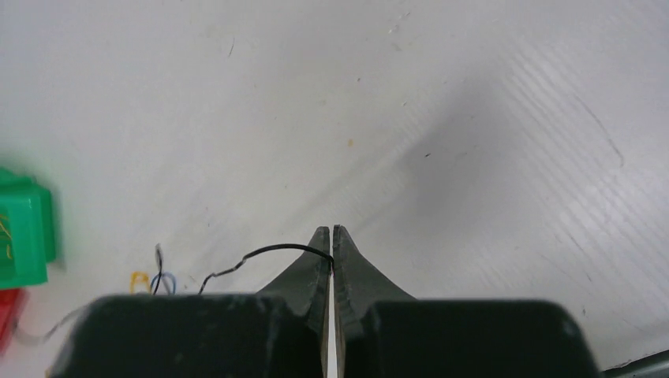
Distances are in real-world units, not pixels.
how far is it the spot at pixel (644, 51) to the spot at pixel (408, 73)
12.2 cm

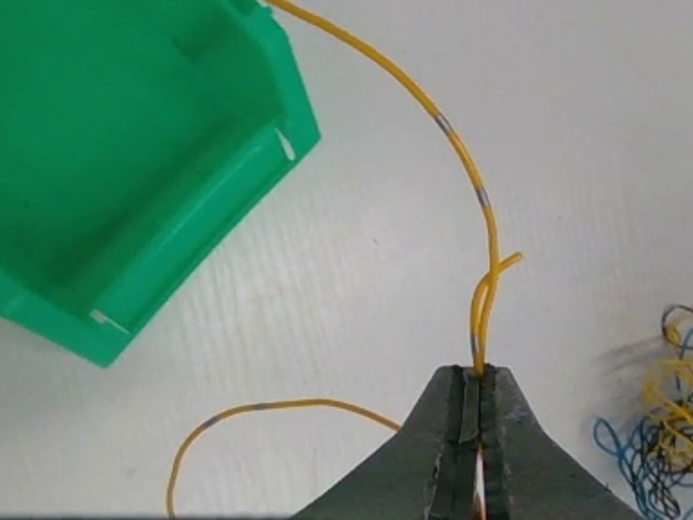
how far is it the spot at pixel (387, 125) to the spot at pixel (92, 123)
12.2 cm

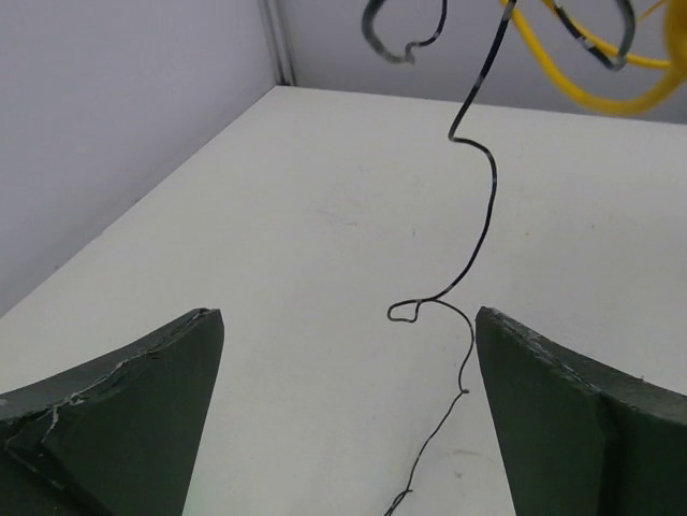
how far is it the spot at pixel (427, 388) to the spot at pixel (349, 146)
36.3 cm

